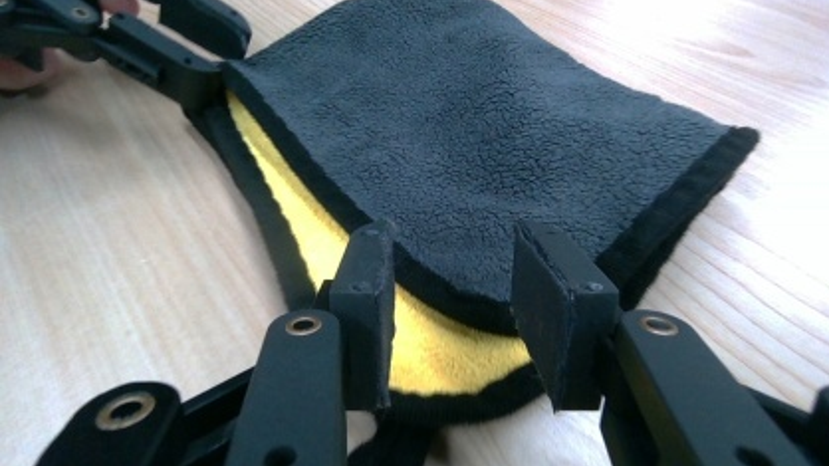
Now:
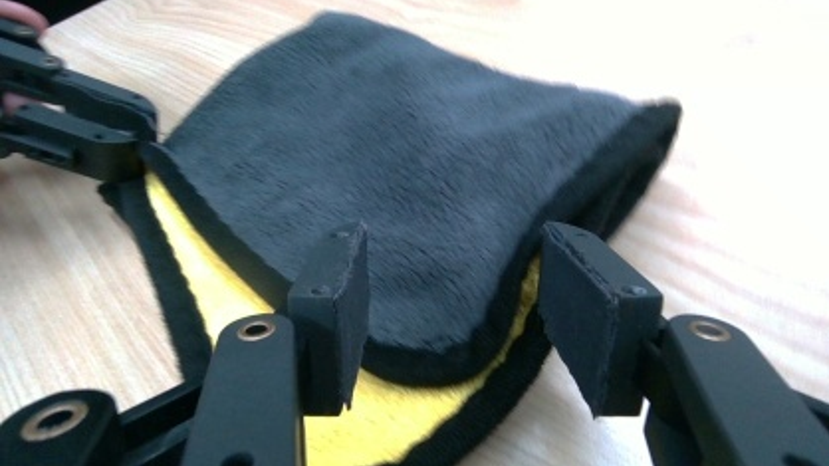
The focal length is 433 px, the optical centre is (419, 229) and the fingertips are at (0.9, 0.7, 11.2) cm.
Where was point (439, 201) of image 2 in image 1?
[526, 176]
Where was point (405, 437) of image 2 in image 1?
[483, 374]
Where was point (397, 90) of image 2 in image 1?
[493, 64]
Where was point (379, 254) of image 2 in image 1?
[462, 214]
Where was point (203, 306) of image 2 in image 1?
[296, 231]
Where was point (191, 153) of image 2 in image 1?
[276, 82]
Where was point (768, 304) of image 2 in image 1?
[795, 321]
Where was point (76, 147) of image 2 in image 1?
[162, 66]
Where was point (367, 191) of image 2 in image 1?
[456, 155]
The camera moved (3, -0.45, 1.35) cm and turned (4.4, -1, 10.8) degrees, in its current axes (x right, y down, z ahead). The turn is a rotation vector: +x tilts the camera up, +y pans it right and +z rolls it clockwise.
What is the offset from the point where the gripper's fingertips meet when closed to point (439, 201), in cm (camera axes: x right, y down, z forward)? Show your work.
Same point in image 1: (526, 176)
Lens distortion: small
Without the rotation = (526, 176) rotated by (-4.4, 1, -10.8) degrees = (524, 189)
Disparity in x = 524 - 439 = 85 px
Pixels from centre = 524 - 419 = 105 px
Depth = (focal length * move right - pixels from centre * move ahead) / disparity = (433 * 3 - 105 * 1.35) / 85 = (1299 - 141.75) / 85 = 1157.25 / 85 = 13.6 cm
Right of the camera = (x - centre x) * depth / focal length = (439 - 419) * 13.6 / 433 = 0.6 cm
Down from the camera = (y - centre y) * depth / focal length = (201 - 229) * 13.6 / 433 = -0.9 cm
From the fingertips = (right, down, depth) - fingertips = (0.6, -0.9, 13.6) - (0.9, 0.7, 11.2) = (-0.3, -1.6, 2.4) cm
Would closing now pinch that exact spot? no
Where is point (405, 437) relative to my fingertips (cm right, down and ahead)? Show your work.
Same point in image 1: (483, 374)
Lens distortion: small
Without the rotation = (483, 374) rotated by (-4.4, 1, -10.8) degrees = (523, 396)
Disparity in x = 523 - 405 = 118 px
Pixels from centre = 523 - 419 = 104 px
Depth = (focal length * move right - pixels from centre * move ahead) / disparity = (433 * 3 - 104 * 1.35) / 118 = (1299 - 140.4) / 118 = 1158.6 / 118 = 9.8 cm
Right of the camera = (x - centre x) * depth / focal length = (405 - 419) * 9.8 / 433 = -0.3 cm
Down from the camera = (y - centre y) * depth / focal length = (437 - 229) * 9.8 / 433 = 4.7 cm
From the fingertips = (right, down, depth) - fingertips = (-0.3, 4.7, 9.8) - (0.9, 0.7, 11.2) = (-1.2, 4.0, -1.4) cm
Would closing now pinch that exact spot? no
